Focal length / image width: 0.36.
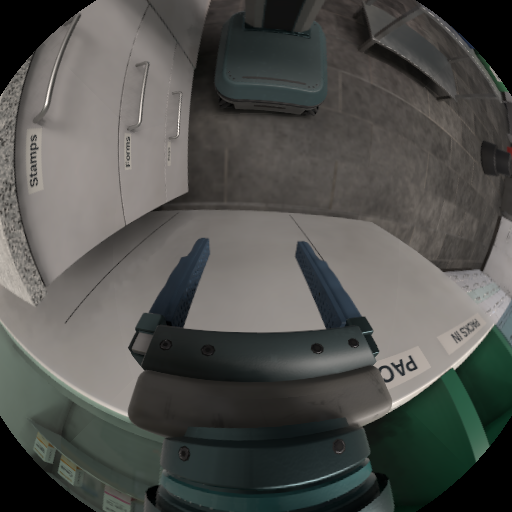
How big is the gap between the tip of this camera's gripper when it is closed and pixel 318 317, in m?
0.188

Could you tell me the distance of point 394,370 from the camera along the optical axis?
17.0cm

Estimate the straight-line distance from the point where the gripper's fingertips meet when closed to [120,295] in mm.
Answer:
299

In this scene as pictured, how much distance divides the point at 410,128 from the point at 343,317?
1.458 meters

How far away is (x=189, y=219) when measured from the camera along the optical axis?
2.348 ft

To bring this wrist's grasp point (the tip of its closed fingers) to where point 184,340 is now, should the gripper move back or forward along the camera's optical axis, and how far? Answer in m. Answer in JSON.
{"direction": "back", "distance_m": 0.113}

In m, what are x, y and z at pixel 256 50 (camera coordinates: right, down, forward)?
(0.002, -0.798, 0.376)

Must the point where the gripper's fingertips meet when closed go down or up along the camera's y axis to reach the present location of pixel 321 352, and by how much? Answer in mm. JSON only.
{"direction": "down", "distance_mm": 41}

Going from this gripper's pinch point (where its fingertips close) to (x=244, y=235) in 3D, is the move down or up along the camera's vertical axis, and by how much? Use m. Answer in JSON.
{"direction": "up", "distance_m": 0.058}

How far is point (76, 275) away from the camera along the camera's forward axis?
12.16 inches

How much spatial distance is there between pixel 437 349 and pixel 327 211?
35.74 inches

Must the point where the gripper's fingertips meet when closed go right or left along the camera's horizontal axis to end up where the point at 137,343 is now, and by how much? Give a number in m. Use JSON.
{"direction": "left", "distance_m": 0.046}

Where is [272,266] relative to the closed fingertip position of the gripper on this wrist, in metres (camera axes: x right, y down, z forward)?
(0.041, 0.032, 0.249)

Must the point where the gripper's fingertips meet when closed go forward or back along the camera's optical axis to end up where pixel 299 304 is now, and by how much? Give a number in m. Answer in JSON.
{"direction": "forward", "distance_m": 0.138}

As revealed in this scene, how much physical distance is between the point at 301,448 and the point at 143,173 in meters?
0.545

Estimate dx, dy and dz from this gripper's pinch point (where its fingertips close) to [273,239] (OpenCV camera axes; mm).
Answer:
(57, -43, 394)

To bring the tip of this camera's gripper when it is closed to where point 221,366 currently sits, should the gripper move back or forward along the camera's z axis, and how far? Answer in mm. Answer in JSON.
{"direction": "back", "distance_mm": 120}

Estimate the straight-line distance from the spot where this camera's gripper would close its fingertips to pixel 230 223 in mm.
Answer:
535

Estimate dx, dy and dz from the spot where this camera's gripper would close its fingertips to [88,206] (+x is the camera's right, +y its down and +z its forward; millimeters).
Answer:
(-293, -79, 48)

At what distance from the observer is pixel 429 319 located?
24.4 cm
